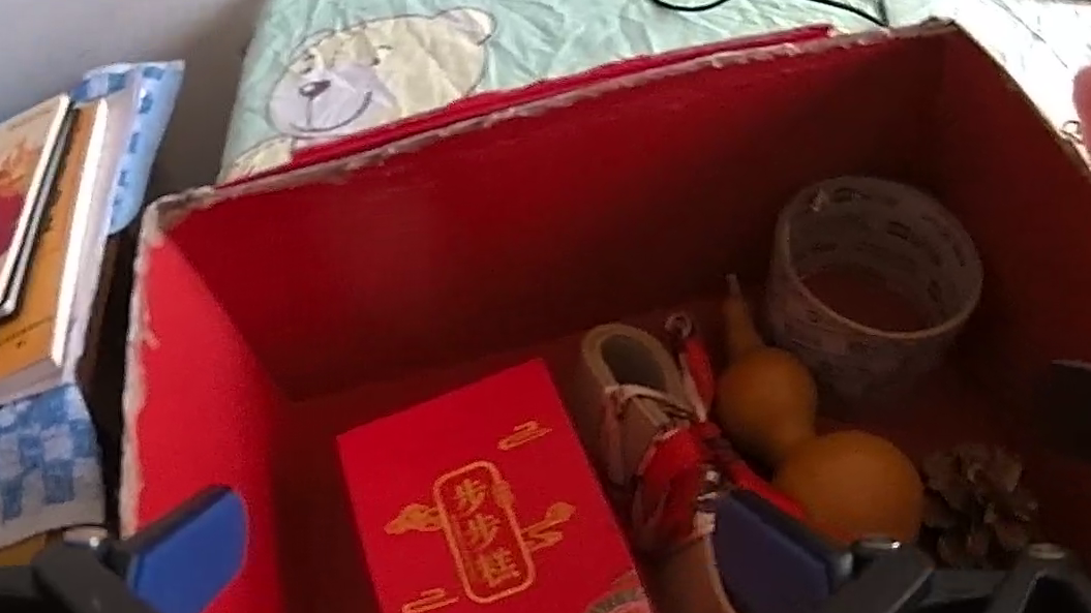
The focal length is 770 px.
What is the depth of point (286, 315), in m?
0.280
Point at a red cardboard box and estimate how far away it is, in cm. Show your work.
Position in the image: (512, 599)
Edges: (381, 612), (616, 521)
Apparent span = √((616 − 381)² + (612 − 521)²) = 252 px
Real span ≈ 7.8 cm
Distance = focal length × real span ÷ apparent span = 770 × 7.8 ÷ 252 = 23.8 cm
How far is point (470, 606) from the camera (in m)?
0.222
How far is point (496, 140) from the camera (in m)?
0.233
